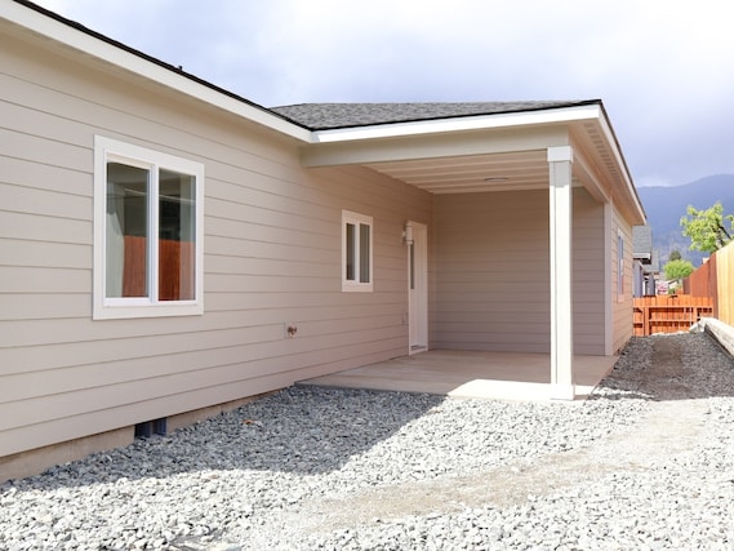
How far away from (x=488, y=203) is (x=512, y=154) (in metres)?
3.81

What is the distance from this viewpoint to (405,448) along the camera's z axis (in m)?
4.92

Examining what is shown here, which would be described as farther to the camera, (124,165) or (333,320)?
(333,320)

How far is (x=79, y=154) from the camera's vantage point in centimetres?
462

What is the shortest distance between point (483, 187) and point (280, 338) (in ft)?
16.2

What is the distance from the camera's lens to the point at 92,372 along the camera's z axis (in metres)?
4.68

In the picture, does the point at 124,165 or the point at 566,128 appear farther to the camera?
the point at 566,128

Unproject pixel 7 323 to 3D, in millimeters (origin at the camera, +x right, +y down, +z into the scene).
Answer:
(-2162, 287, 4044)

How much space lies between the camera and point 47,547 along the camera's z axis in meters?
3.04

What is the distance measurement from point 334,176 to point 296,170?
0.87 metres

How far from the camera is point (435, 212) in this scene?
37.8 ft

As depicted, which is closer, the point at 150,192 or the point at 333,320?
the point at 150,192

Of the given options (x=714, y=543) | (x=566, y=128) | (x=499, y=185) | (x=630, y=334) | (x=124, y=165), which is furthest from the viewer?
(x=630, y=334)

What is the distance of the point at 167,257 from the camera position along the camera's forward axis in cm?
544

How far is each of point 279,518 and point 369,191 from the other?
6.16 m

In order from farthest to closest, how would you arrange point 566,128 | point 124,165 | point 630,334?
1. point 630,334
2. point 566,128
3. point 124,165

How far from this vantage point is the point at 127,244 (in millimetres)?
5039

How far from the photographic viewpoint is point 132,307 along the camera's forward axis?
16.5 ft

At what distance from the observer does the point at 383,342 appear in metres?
9.55

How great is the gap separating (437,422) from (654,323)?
15.5 meters

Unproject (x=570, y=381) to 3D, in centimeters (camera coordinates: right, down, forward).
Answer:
(193, 100, 643)

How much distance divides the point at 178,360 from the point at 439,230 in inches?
266

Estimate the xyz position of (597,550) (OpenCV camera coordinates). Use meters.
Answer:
(0.99, 1.18, 2.91)
